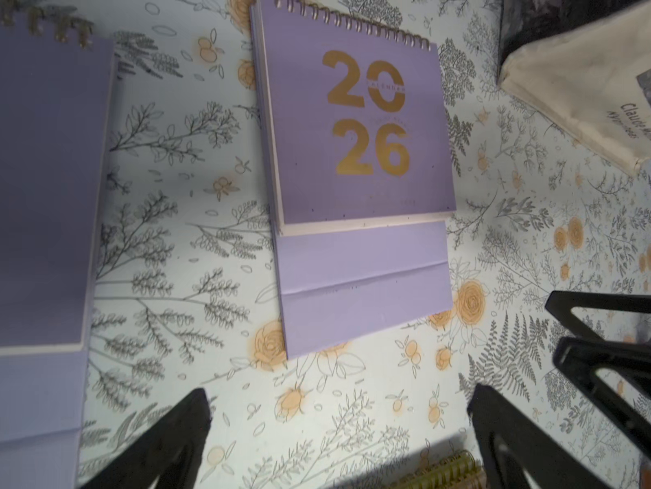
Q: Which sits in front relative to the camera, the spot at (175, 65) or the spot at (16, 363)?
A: Of the two, the spot at (175, 65) and the spot at (16, 363), the one nearest the camera is the spot at (16, 363).
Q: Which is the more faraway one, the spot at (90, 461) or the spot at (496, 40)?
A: Of the two, the spot at (90, 461) and the spot at (496, 40), the farther is the spot at (496, 40).
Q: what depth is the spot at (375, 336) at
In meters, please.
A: In camera coordinates, the spot at (375, 336) has a depth of 0.212 metres.
